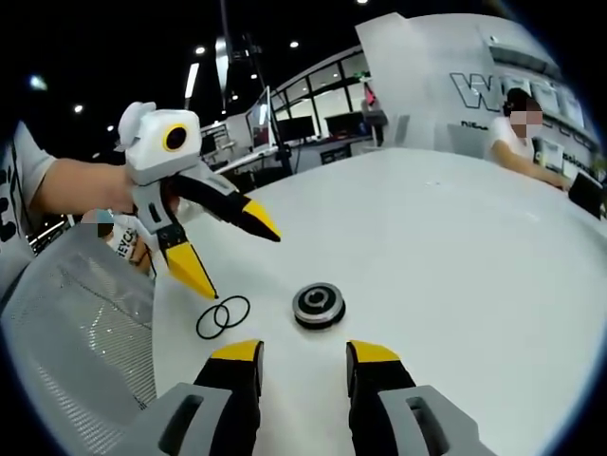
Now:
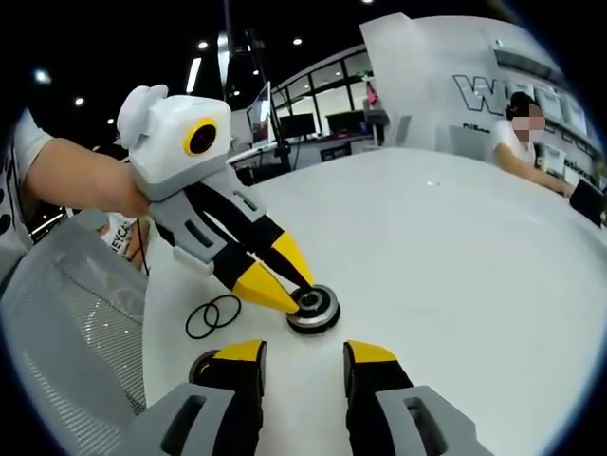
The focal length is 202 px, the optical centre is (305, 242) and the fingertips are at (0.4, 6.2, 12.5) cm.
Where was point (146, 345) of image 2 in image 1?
[156, 347]
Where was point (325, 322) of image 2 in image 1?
[330, 318]
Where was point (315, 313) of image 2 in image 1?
[321, 309]
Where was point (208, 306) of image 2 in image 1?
[218, 307]
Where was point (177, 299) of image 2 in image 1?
[187, 301]
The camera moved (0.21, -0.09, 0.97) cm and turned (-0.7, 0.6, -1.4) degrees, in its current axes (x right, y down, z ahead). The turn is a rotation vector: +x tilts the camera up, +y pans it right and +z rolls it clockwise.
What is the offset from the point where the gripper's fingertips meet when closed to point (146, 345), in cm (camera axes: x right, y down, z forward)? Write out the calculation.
Same point in image 1: (156, 347)
Lens distortion: too large to triangulate
Depth by eye ≈ 14.4 cm
Right of the camera ≈ -17.0 cm
Down from the camera ≈ 11.0 cm
From the fingertips = (right, down, depth) - fingertips = (-17.0, 11.0, 14.4) - (0.4, 6.2, 12.5) = (-17.4, 4.8, 1.9) cm
Would the fingertips close on that exact spot? no
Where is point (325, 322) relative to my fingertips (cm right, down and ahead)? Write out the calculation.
Same point in image 1: (330, 318)
Lens distortion: small
Without the rotation = (330, 318) rotated by (0.7, -0.6, 1.4) degrees = (326, 316)
Shift in y = 316 - 322 = -6 px, too small to triangulate
Depth by eye ≈ 13.6 cm
Right of the camera ≈ 1.4 cm
Down from the camera ≈ 5.7 cm
From the fingertips = (right, down, depth) - fingertips = (1.4, 5.7, 13.6) - (0.4, 6.2, 12.5) = (1.0, -0.5, 1.1) cm
Would the fingertips close on that exact spot? maybe
